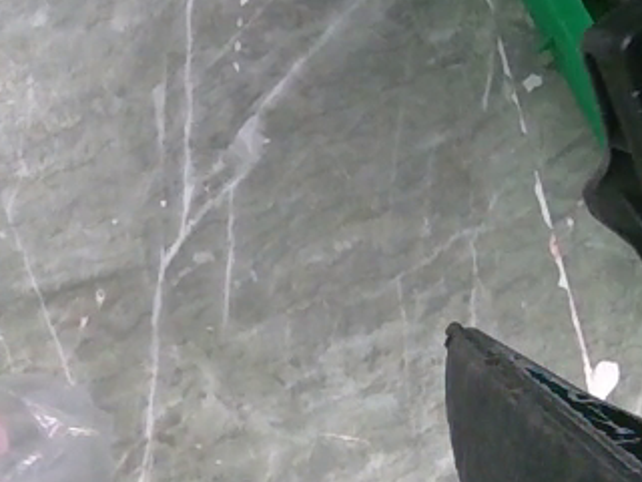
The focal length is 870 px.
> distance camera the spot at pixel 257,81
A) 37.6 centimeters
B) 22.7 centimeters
A) 37.6 centimeters
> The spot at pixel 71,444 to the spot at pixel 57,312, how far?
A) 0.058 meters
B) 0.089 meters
A) 0.058 meters
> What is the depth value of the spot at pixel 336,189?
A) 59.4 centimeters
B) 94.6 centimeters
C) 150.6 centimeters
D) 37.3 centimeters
D) 37.3 centimeters
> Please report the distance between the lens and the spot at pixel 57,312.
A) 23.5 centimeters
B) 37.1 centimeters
B) 37.1 centimeters
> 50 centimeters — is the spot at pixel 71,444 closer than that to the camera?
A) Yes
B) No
A) Yes
